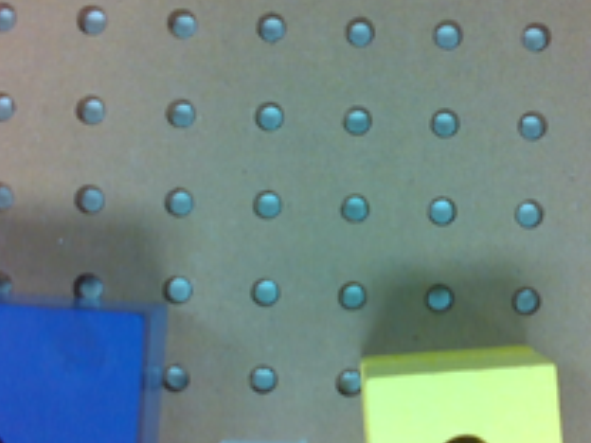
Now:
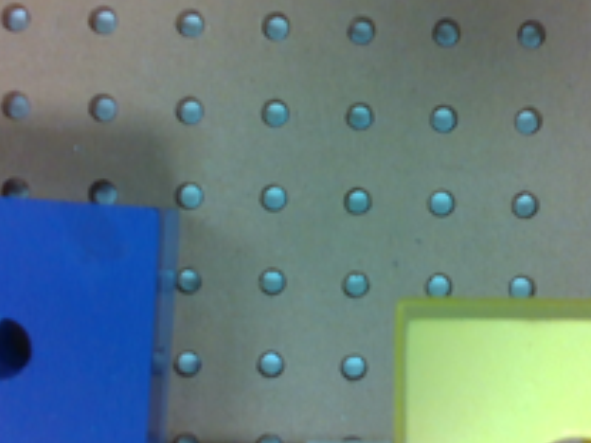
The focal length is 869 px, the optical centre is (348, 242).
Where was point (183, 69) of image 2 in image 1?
[173, 160]
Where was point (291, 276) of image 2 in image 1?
[282, 374]
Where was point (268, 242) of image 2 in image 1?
[259, 338]
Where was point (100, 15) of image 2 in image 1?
[88, 104]
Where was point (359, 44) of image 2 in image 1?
[354, 133]
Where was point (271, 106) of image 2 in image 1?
[263, 197]
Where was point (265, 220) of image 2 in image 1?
[256, 315]
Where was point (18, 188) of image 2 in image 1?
[0, 282]
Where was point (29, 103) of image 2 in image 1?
[13, 194]
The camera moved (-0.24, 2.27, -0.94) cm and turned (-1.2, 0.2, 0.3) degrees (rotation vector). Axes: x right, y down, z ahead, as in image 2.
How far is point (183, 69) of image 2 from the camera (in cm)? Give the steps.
In image 1: (173, 160)
Lens distortion: small
With the camera's turn undone = (173, 160) rotated by (1.2, -0.2, -0.3) degrees = (169, 142)
Shift in y = 142 - 69 = 73 px
Pixels from centre = 142 - 242 = -100 px
Depth = (focal length * move down - pixels from centre * move ahead) / shift = (869 * 2.27 - (-100) * (-0.94)) / 73 = (1972.63 - 94) / 73 = 1878.63 / 73 = 25.7 cm
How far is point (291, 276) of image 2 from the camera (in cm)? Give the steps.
In image 1: (282, 374)
Lens distortion: small
With the camera's turn undone = (282, 374) rotated by (1.2, -0.2, -0.3) degrees = (280, 356)
Shift in y = 356 - 276 = 80 px
Pixels from centre = 356 - 242 = 114 px
Depth = (focal length * move down - pixels from centre * move ahead) / shift = (869 * 2.27 - 114 * (-0.94)) / 80 = (1972.63 - (-107.16)) / 80 = 2079.79 / 80 = 26.0 cm
